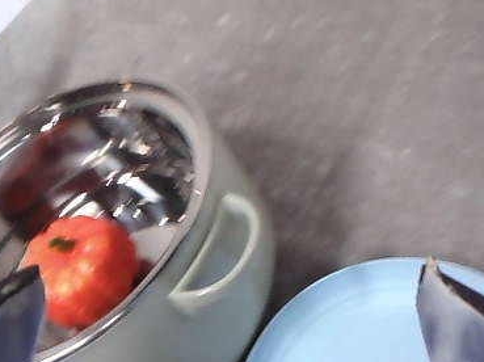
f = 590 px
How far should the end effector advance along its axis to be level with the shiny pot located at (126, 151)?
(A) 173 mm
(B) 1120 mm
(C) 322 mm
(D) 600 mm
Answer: (C) 322 mm
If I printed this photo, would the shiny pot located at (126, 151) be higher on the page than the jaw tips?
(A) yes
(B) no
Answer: (A) yes
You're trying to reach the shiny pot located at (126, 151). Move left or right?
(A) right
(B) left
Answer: (B) left
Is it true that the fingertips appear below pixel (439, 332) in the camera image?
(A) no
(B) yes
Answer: (A) no
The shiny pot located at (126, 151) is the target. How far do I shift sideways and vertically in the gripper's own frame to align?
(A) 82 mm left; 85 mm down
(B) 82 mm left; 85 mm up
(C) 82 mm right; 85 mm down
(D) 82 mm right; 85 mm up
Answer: (A) 82 mm left; 85 mm down
